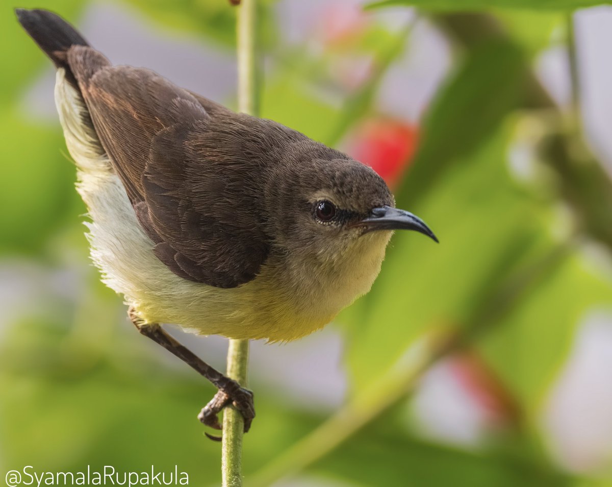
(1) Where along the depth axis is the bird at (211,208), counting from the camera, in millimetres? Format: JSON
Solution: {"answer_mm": 200}
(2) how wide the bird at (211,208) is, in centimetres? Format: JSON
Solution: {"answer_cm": 4.2}
